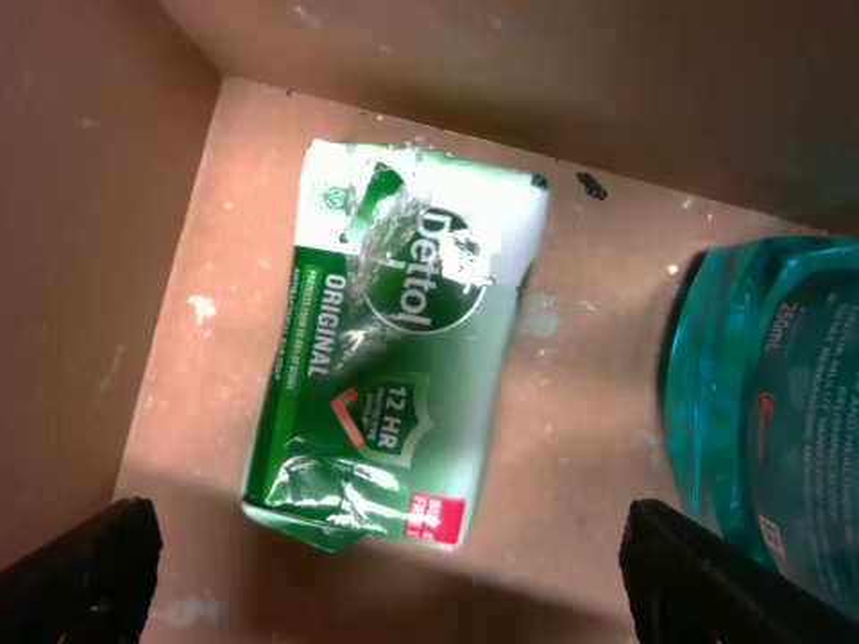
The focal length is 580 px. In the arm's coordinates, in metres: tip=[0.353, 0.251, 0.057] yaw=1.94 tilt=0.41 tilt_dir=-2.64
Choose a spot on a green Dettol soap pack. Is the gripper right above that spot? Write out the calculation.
Green Dettol soap pack: pixel (396, 392)
Going straight down, the gripper lands at: (393, 451)
Gap right in the image ≈ 0.001 m
Gap up in the image ≈ 0.016 m
Image right, in the arm's axes = (cos(yaw), sin(yaw)) = (cos(1.94), sin(1.94)) = (-0.361, 0.933)
Image up, in the arm's axes = (-sin(yaw), cos(yaw)) = (-0.933, -0.361)
Move = gap right × image right + gap up × image up = 0.001 × (-0.361, 0.933) + 0.016 × (-0.933, -0.361) = (-0.015, -0.005) m
New position = tip + move = (0.353, 0.251) + (-0.015, -0.005) = (0.338, 0.246) m
Distance to move = √((-0.015)² + (-0.005)²) = 0.016 m
Lined up (within 0.02 m)? 0.016 < 0.02, so yes
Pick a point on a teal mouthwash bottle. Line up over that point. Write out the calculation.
Teal mouthwash bottle: pixel (836, 430)
Going straight down, the gripper lands at: (393, 451)
Gap right in the image ≈ 0.071 m
Gap up in the image ≈ 0.019 m
Image right, in the arm's axes = (cos(yaw), sin(yaw)) = (cos(1.94), sin(1.94)) = (-0.361, 0.933)
Image up, in the arm's axes = (-sin(yaw), cos(yaw)) = (-0.933, -0.361)
Move = gap right × image right + gap up × image up = 0.071 × (-0.361, 0.933) + 0.019 × (-0.933, -0.361) = (-0.043, 0.059) m
New position = tip + move = (0.353, 0.251) + (-0.043, 0.059) = (0.310, 0.310) m
Distance to move = √((-0.043)² + 0.059²) = 0.073 m
Lined up before moving (within 0.02 m)? 0.073 ≥ 0.02, so no
